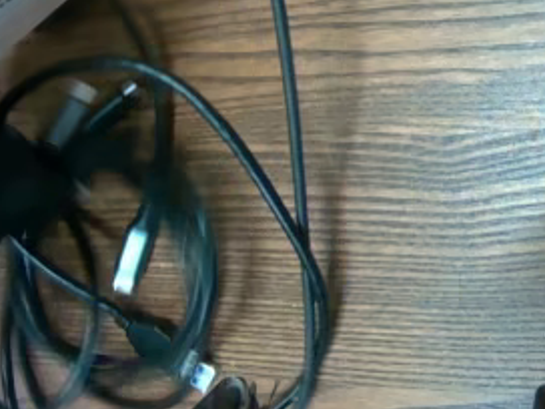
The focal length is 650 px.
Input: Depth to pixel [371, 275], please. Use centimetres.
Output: 23.8 cm
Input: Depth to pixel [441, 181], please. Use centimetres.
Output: 22.0 cm
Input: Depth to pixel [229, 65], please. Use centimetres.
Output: 25.8 cm
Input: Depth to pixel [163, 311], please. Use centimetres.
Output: 28.9 cm
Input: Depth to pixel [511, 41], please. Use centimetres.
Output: 20.2 cm
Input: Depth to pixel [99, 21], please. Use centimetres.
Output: 28.9 cm
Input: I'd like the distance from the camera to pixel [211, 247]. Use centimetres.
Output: 27.2 cm
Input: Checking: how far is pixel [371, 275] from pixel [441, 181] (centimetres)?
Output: 4.4 cm
